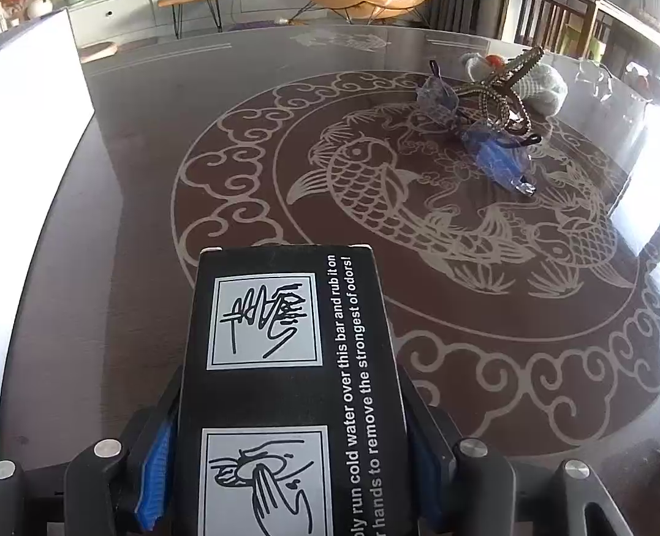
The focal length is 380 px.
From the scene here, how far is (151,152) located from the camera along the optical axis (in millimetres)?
215

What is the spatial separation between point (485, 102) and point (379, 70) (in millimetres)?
121

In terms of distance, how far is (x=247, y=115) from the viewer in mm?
249

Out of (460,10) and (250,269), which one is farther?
(460,10)

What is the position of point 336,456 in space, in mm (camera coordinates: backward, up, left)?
(-79, -43, -2)

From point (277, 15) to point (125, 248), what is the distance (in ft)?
8.855

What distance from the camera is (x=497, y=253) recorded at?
0.177 m

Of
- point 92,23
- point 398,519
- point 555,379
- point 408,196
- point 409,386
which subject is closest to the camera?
point 398,519

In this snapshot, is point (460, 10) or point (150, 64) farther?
point (460, 10)

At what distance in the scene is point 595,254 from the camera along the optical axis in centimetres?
18.5

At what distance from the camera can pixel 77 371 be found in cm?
11.9

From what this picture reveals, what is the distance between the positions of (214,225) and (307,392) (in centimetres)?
11.0

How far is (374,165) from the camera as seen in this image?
8.46 inches

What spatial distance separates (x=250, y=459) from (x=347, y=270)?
2.38 inches

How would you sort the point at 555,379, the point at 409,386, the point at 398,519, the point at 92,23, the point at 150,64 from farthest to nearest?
1. the point at 92,23
2. the point at 150,64
3. the point at 555,379
4. the point at 409,386
5. the point at 398,519

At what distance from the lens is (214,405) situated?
0.085 meters

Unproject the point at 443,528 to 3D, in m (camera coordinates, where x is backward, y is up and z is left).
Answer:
(-0.061, -0.052, -0.025)

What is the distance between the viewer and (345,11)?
62.99 inches

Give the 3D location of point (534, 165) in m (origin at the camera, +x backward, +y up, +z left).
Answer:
(-0.239, 0.074, -0.150)

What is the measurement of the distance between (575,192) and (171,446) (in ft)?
0.907

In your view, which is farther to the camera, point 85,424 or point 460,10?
point 460,10

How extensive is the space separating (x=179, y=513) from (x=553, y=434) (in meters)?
0.132

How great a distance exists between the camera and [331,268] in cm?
11.3
